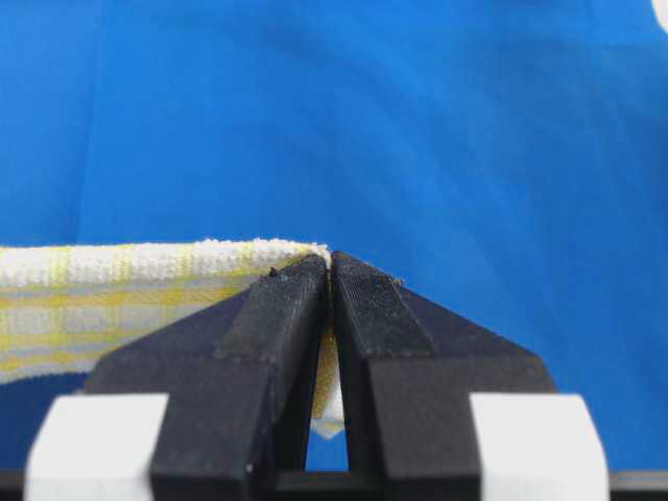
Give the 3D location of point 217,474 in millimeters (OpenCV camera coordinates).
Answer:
(-11, 23, 67)

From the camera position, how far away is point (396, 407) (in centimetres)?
7.9

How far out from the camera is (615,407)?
0.274 m

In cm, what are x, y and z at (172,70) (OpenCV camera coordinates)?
(-7.4, -8.6, 32.3)

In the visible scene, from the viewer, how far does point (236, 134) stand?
31.1 cm

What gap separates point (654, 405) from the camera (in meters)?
0.278

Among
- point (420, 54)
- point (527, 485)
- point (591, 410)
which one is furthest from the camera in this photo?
point (420, 54)

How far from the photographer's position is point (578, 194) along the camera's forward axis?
0.323 meters

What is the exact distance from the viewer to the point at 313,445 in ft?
0.808

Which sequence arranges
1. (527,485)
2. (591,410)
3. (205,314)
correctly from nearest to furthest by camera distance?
1. (527,485)
2. (205,314)
3. (591,410)

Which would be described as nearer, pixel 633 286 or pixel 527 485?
pixel 527 485

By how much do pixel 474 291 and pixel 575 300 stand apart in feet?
0.155

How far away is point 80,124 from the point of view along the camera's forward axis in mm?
301

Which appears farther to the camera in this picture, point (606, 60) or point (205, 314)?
point (606, 60)

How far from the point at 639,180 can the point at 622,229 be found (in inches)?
1.32

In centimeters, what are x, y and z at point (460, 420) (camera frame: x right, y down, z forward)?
(1.6, 2.0, 7.5)

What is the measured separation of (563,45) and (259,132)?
0.183m

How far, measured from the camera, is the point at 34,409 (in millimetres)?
240

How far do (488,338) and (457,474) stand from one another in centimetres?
3.3

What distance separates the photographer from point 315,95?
329 mm

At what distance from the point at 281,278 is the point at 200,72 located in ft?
0.712

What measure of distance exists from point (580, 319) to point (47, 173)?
0.242m
